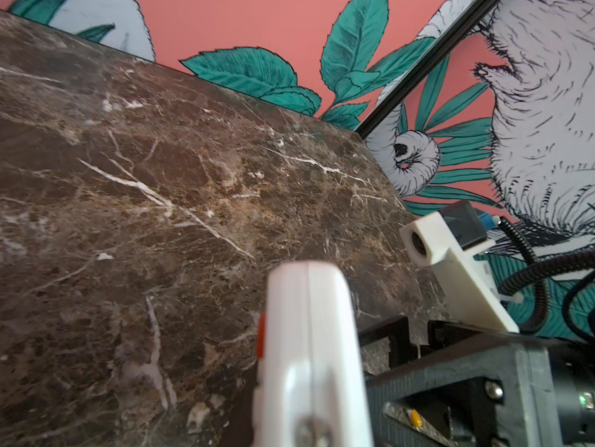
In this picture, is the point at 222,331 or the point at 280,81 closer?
the point at 222,331

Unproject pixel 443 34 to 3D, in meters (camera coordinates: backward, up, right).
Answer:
(-0.650, 0.434, 0.358)

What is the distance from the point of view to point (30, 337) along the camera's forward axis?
15.6 cm

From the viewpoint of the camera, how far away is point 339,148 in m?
0.610

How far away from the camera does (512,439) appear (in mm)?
65

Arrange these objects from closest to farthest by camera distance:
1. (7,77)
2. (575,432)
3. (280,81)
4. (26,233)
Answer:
1. (575,432)
2. (26,233)
3. (7,77)
4. (280,81)

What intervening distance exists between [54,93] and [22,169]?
3.49 inches

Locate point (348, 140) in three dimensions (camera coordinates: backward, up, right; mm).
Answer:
(-671, 194, 126)

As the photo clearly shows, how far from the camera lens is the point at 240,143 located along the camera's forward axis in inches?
15.02

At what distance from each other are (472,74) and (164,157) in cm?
71.4

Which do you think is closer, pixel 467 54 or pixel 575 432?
pixel 575 432

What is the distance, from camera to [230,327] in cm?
23.3

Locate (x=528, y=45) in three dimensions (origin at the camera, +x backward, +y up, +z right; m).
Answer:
(-0.567, 0.356, 0.496)

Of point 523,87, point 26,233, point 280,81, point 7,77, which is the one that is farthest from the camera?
point 523,87

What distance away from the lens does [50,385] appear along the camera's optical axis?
0.152m

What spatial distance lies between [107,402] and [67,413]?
0.059 ft

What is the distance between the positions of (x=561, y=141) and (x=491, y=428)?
27.96 inches

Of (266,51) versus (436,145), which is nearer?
(266,51)

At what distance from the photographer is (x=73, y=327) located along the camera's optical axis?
0.558 ft

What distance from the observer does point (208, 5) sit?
14.47 inches

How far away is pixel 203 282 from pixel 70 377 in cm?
9.9

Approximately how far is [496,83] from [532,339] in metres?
0.687

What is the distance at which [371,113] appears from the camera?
2.563 ft
